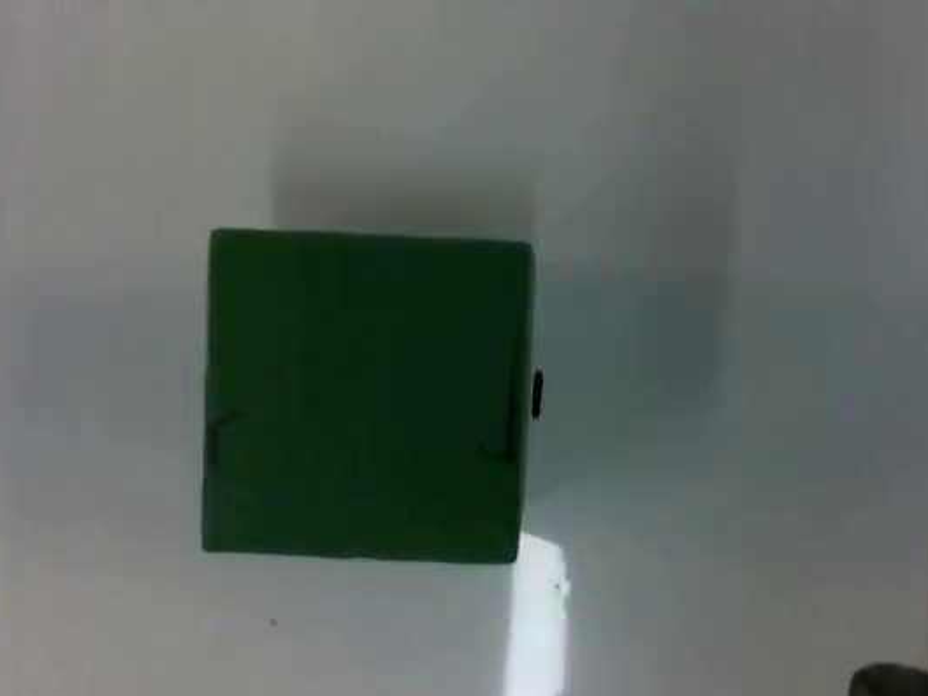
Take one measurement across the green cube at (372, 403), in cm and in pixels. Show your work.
Actual span ≈ 5.1 cm
Opposite edges: (368, 557), (377, 234)
Apparent span = √((377 - 368)² + (557 - 234)²) = 323 px
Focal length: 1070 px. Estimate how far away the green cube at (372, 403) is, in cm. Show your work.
Distance from the camera = focal length · actual span / apparent span = 1070 · 5.1 / 323 = 16.9 cm
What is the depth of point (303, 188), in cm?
21.6
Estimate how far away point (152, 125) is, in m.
0.217
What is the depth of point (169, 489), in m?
0.222
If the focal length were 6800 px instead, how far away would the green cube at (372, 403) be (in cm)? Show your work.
Distance from the camera = focal length · actual span / apparent span = 6800 · 5.1 / 323 = 107.4 cm
